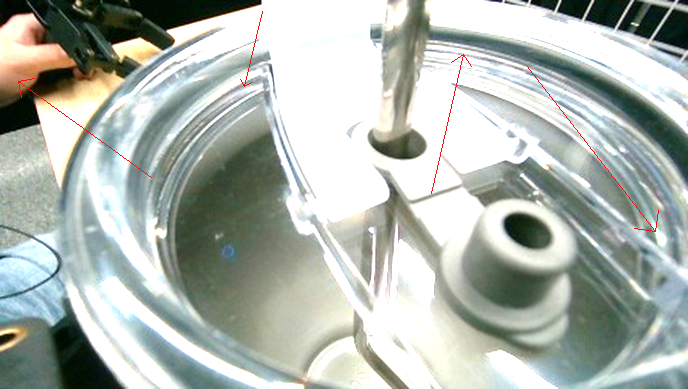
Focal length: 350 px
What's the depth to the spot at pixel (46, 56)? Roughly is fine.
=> approx. 0.36 metres
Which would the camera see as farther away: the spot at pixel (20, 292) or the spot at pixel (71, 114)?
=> the spot at pixel (71, 114)
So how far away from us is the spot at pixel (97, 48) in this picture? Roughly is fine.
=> approx. 0.36 metres
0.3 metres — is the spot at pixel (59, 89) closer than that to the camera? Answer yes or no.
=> no
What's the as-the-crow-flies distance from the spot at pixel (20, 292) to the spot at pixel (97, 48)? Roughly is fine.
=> approx. 0.24 metres
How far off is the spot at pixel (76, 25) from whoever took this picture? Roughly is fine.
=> approx. 0.35 metres
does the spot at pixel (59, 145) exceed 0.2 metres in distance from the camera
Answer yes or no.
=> yes
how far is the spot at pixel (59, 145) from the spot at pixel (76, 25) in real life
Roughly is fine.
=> approx. 0.12 metres
